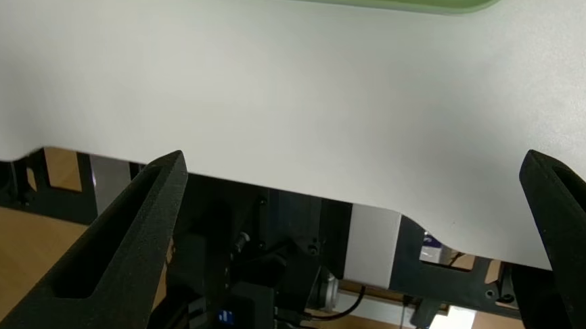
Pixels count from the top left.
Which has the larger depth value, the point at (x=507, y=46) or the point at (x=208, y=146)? the point at (x=208, y=146)
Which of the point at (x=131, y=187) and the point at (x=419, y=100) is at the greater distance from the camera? the point at (x=419, y=100)
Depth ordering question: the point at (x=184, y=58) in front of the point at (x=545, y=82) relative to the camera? no
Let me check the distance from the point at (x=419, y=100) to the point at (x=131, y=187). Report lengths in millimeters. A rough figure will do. approximately 231 mm
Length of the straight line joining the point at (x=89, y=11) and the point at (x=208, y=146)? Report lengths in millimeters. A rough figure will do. approximately 133 mm
